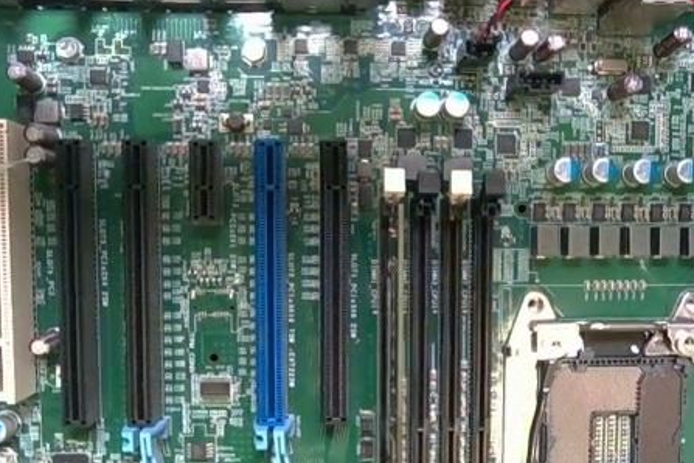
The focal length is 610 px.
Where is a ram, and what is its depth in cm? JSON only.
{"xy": [401, 361], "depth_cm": 20.6}
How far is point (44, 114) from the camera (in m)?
0.20
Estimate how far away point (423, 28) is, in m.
0.20
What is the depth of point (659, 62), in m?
0.21
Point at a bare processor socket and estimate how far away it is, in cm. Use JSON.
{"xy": [615, 431], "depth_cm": 21.2}
